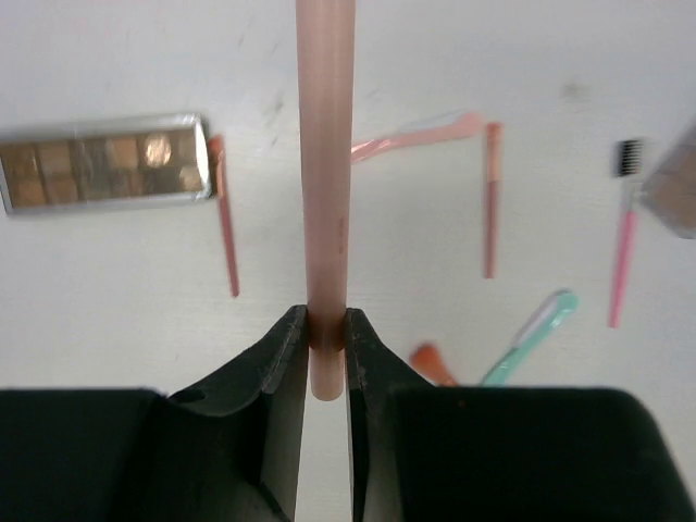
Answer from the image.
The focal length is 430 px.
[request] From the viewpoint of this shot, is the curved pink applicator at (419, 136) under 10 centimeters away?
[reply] nope
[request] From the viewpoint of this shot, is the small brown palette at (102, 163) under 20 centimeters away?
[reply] nope
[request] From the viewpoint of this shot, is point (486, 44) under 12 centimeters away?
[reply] nope
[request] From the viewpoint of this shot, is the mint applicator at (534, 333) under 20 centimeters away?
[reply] nope
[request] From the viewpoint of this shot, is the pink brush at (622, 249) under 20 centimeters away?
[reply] nope
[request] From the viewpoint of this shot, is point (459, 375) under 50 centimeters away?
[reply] yep
